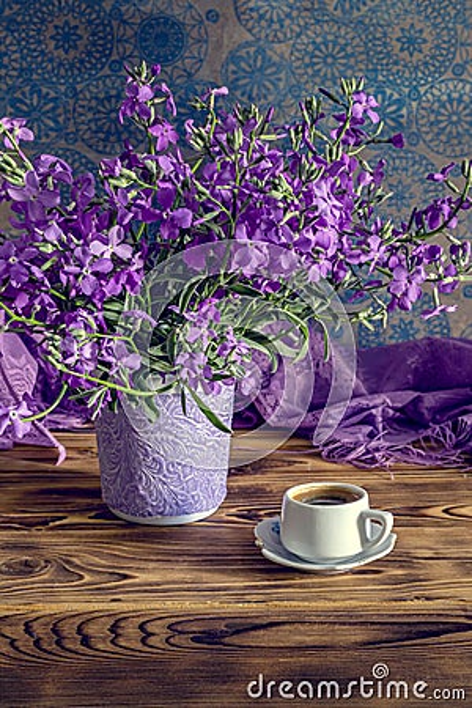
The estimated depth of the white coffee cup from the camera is 1.23 m.
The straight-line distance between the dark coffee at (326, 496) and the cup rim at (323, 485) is 0.01 m.
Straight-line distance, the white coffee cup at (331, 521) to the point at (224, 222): 0.26 m.
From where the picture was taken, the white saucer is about 1.23 m away.
